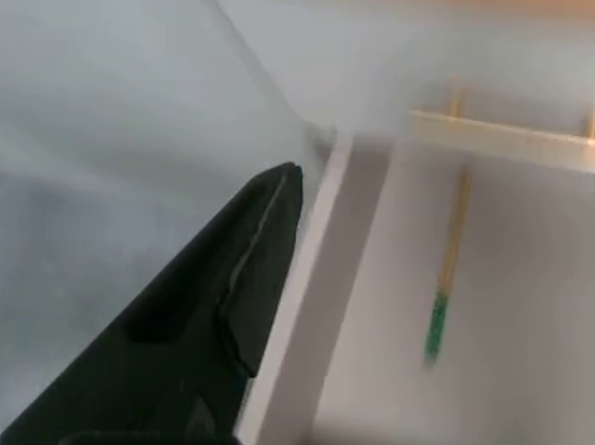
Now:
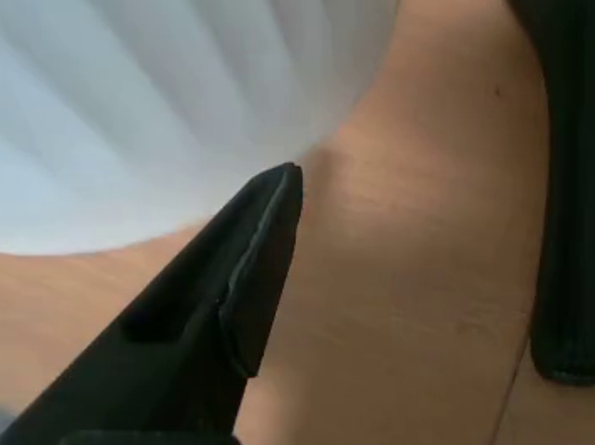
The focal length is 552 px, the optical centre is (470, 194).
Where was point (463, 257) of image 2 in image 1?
out of view
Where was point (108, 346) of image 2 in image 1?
on the gripper
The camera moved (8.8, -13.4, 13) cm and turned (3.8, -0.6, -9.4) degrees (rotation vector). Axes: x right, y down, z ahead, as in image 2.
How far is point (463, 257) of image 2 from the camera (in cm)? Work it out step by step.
In image 1: out of view, so can't triangulate
Depth by eye ~ 13.5 cm
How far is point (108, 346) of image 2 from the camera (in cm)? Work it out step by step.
In image 1: it moves with the camera, so can't triangulate
Depth by eye ~ 7.4 cm
